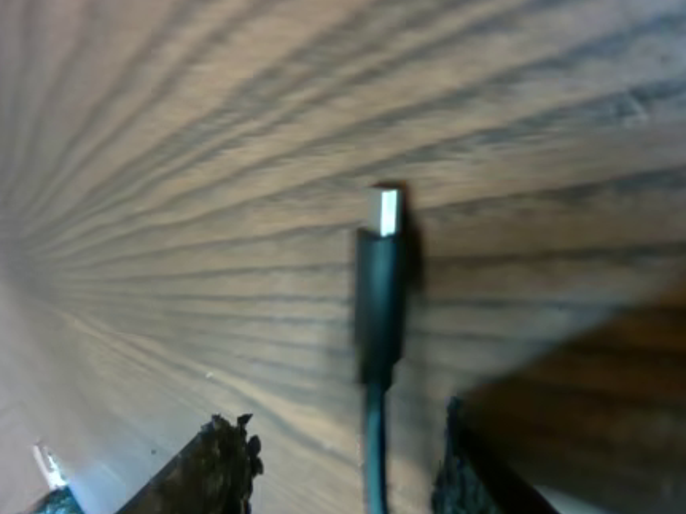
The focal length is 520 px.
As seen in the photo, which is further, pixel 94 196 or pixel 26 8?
pixel 94 196

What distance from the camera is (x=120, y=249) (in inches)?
7.06

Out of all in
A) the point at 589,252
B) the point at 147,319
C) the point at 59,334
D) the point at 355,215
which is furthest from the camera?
the point at 59,334

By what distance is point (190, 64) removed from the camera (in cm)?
10.7

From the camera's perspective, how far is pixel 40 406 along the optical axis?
0.540 m

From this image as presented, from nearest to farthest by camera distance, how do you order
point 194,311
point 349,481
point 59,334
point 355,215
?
point 355,215 < point 349,481 < point 194,311 < point 59,334

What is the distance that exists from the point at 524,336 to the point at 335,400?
5.9 centimetres

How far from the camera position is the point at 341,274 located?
10.2 centimetres

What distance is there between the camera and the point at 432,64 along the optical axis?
2.75 inches

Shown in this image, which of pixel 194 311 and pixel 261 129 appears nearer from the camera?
pixel 261 129

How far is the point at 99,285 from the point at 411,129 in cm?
18.0

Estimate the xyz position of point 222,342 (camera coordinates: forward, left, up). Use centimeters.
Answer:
(15.5, 3.6, -2.6)

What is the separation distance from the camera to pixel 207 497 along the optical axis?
0.222 ft

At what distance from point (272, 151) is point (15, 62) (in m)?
0.130

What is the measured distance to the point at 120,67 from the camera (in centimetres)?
12.8

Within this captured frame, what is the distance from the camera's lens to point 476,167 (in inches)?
2.83

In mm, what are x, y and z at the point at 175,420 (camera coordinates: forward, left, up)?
(222, 72, -71)

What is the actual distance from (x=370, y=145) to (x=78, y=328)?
245 millimetres

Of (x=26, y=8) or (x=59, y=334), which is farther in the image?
(x=59, y=334)

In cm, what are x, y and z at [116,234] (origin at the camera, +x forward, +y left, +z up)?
(17.6, 7.7, 0.8)

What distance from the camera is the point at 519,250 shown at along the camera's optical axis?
72mm

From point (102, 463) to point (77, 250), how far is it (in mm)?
267

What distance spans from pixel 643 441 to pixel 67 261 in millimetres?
232
